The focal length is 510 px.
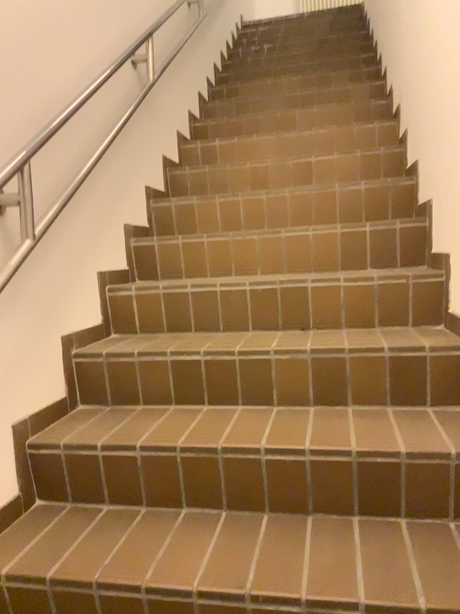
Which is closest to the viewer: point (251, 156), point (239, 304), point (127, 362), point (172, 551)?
point (172, 551)

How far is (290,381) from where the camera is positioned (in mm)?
1486

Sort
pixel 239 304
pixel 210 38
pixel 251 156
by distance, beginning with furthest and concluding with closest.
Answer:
pixel 210 38, pixel 251 156, pixel 239 304

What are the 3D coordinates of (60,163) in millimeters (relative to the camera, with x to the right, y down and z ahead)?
(-536, -434, 1619)

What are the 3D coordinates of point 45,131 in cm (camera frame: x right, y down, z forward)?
(-55, -51, 154)

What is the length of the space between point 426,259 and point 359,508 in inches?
39.1

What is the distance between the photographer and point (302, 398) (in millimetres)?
1480

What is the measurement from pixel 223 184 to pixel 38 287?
128 centimetres

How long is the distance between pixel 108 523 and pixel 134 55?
6.31 feet

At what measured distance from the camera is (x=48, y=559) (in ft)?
3.76

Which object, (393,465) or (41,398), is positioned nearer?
(393,465)

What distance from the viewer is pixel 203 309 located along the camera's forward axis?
5.90 feet

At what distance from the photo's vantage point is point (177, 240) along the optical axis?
211 cm

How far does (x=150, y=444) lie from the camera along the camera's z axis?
132cm

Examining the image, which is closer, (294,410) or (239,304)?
(294,410)

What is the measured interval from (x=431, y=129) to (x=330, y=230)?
514 mm

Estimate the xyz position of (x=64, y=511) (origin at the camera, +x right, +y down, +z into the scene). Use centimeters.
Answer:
(-43, 55, 134)

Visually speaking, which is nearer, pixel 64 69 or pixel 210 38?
pixel 64 69

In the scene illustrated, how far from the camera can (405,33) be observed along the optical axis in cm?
218

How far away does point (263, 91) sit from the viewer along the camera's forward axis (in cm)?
355

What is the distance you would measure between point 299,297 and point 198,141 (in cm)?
158

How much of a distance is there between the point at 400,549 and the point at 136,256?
145 centimetres

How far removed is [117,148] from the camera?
2072mm
